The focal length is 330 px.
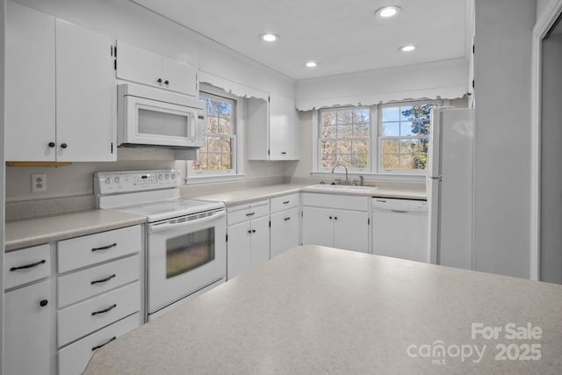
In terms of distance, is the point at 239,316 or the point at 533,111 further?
the point at 533,111

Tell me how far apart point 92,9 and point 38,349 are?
2.08m

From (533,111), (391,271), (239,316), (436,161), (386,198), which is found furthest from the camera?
(386,198)

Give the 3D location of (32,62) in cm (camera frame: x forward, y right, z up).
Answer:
(184, -138, 69)

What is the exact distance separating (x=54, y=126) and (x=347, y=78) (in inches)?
137

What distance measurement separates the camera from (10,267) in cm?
151

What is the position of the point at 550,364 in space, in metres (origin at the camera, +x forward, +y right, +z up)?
(0.58, 0.47, -0.31)

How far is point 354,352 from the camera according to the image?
0.61 meters

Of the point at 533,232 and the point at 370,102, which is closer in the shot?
the point at 533,232

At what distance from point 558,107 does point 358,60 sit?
7.34 feet

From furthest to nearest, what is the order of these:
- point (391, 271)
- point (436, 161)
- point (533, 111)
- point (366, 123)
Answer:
point (366, 123) > point (436, 161) > point (533, 111) > point (391, 271)

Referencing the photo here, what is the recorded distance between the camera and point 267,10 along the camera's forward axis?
2.57 meters

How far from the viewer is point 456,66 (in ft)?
12.4

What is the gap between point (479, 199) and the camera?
7.43 ft

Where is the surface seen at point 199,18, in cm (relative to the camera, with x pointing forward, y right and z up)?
(271, -66, 138)

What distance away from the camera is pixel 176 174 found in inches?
120

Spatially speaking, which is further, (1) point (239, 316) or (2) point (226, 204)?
(2) point (226, 204)

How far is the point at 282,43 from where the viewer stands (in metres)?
3.29

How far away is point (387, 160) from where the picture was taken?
4.43m

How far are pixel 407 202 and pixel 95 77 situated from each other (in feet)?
10.0

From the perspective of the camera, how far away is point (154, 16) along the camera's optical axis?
8.61 feet

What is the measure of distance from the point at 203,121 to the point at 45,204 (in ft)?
4.36

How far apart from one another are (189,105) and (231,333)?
2.41m
